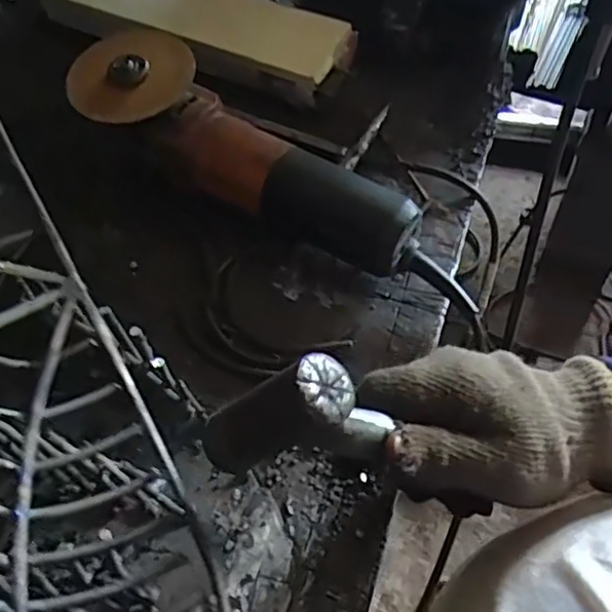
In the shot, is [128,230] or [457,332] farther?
[457,332]

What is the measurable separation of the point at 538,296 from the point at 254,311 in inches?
46.68

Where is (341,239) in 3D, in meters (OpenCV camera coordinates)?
(0.025, -0.047, 0.458)

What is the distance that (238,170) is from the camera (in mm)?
475

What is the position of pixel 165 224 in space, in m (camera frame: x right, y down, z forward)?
(-0.112, -0.065, 0.522)

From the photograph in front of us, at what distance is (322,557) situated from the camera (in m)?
0.374

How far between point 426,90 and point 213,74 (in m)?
0.197

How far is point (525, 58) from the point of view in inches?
54.79

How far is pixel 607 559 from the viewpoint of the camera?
10.28 inches

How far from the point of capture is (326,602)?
36.0cm

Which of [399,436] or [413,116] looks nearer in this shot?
[399,436]

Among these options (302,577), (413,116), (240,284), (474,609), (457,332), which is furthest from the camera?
(457,332)

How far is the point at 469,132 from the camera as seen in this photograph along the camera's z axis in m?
0.561

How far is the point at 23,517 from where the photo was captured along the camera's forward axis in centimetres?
26.6

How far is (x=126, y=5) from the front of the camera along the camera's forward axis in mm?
602

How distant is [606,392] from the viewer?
322 mm

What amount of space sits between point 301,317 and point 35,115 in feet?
1.040

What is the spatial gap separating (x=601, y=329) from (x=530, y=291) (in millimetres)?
177

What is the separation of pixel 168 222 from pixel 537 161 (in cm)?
142.3

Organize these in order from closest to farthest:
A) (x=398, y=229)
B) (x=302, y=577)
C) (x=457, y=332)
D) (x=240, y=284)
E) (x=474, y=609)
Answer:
(x=474, y=609) → (x=302, y=577) → (x=398, y=229) → (x=240, y=284) → (x=457, y=332)

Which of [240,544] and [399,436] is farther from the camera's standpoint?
[240,544]

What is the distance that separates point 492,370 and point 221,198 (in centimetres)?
25.9

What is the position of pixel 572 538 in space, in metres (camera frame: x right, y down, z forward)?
(0.116, 0.101, 0.284)
